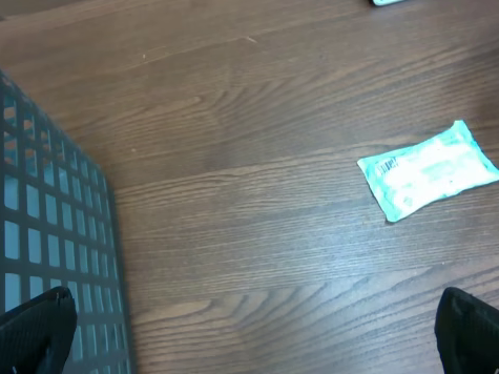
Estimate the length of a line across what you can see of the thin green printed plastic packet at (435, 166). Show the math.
Real span ≈ 13.2 cm
Opposite edges: (372, 192), (480, 149)
Span in pixels = √((480 - 372)² + (192 - 149)²) = 116 px
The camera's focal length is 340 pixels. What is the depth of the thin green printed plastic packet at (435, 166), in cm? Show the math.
Depth = focal length · real span / span in pixels = 340 · 13.2 / 116 = 38.7 cm
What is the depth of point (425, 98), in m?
0.445
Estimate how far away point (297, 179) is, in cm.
43.6
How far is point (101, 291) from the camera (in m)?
0.334
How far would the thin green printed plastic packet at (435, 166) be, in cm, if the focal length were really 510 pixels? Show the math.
Depth = focal length · real span / span in pixels = 510 · 13.2 / 116 = 58.0 cm
